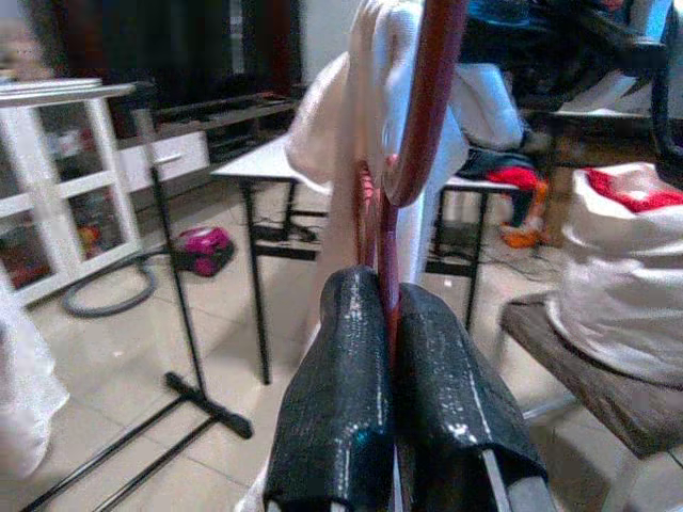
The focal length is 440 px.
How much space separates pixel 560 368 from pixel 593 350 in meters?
0.104

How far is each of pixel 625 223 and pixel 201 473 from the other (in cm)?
106.3

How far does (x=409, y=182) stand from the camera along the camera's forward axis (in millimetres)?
77

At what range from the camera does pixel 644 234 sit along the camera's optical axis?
2.319 ft

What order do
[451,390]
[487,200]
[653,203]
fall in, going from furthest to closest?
[487,200], [653,203], [451,390]

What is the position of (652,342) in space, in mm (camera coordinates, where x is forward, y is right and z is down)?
(742, 531, 151)

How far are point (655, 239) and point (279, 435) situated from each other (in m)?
0.821

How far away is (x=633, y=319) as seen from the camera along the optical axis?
0.747 m

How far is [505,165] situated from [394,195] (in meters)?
0.923

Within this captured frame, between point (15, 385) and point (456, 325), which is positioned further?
point (15, 385)

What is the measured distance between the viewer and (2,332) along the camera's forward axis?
760 millimetres

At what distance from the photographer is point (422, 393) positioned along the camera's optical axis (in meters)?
0.063

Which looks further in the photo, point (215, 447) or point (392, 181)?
point (215, 447)

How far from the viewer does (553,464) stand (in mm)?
1102

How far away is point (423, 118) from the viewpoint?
0.064m

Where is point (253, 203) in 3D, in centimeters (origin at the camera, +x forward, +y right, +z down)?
(111.0, -23.5, -13.5)

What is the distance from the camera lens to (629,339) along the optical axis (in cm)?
76.3

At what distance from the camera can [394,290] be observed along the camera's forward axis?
83mm

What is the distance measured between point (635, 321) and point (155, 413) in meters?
1.190

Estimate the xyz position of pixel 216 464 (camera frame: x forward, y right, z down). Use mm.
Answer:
(1073, -321, 521)

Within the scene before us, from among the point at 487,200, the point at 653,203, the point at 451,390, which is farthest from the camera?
the point at 487,200

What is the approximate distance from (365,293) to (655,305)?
2.705ft

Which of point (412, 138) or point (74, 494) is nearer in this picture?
point (412, 138)
